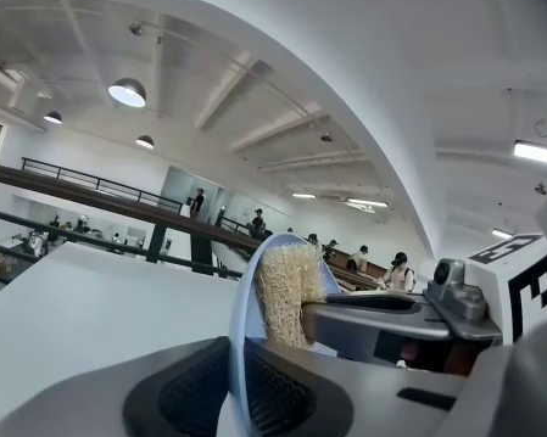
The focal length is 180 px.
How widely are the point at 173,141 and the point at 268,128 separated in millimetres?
3182

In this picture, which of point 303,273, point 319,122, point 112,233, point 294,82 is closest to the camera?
point 303,273

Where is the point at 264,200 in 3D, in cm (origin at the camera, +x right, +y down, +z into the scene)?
(-33.0, -74.2, 750.9)

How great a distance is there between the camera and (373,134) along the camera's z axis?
1573mm

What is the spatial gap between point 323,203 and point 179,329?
275.23 inches

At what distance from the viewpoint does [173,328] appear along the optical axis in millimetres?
373

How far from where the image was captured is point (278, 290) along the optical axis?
0.139 m

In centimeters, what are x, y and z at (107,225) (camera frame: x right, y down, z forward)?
(-517.1, 5.3, 435.6)

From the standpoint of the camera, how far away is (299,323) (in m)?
0.137

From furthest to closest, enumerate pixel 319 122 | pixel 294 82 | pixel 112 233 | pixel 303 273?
pixel 112 233
pixel 319 122
pixel 294 82
pixel 303 273

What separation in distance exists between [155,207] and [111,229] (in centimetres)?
584.9

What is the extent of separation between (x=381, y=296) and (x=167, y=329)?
0.463m

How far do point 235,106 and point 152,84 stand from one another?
6.996ft

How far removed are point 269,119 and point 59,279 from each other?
5.055m

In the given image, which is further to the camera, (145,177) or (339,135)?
(145,177)

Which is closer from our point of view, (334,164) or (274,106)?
(274,106)

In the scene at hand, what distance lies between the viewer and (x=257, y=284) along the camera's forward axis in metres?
0.145

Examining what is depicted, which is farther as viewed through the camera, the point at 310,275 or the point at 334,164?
the point at 334,164

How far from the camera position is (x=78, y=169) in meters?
3.724

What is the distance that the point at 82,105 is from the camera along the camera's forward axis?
3.367m

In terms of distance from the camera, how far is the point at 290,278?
14.2 cm

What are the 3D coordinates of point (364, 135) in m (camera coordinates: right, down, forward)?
(0.819, -0.734, 1.587)

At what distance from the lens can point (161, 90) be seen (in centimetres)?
377.4
